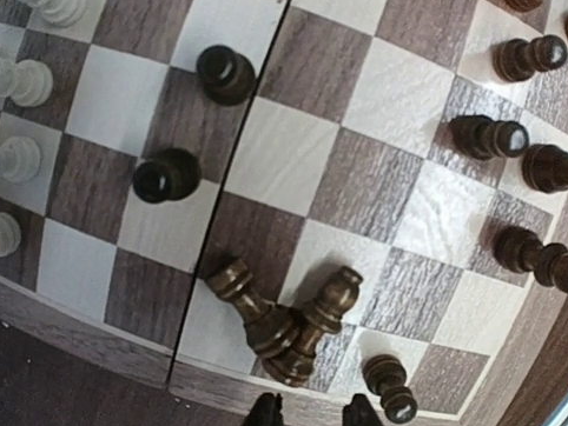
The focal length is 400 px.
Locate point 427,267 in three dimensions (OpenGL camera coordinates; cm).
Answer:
(4.9, -1.9, -12.9)

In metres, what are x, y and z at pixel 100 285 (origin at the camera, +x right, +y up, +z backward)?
(-0.064, -0.025, -0.128)

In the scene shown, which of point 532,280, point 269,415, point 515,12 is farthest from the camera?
point 532,280

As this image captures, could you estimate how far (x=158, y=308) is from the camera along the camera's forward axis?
129 mm

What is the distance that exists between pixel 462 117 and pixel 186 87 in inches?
3.47

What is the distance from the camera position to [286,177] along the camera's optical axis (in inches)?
4.78

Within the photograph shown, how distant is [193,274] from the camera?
129 millimetres

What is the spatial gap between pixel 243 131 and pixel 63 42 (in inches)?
2.79

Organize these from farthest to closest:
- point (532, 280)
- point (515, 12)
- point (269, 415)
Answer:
point (532, 280), point (515, 12), point (269, 415)

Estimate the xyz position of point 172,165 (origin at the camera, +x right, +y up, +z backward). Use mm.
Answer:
(-29, 12, -100)

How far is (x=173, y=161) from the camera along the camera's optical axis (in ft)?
0.347

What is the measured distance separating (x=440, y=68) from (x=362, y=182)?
0.150 ft

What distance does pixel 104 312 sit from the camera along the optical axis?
5.11 inches

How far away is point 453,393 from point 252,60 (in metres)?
0.145

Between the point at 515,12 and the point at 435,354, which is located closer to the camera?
the point at 515,12

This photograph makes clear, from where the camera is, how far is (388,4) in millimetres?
111

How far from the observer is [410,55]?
0.376ft

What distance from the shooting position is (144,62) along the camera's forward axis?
0.114m

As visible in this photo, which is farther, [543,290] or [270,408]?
[543,290]

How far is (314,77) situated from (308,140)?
0.020 m

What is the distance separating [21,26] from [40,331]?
0.373 ft

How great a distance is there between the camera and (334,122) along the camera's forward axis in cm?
11.9
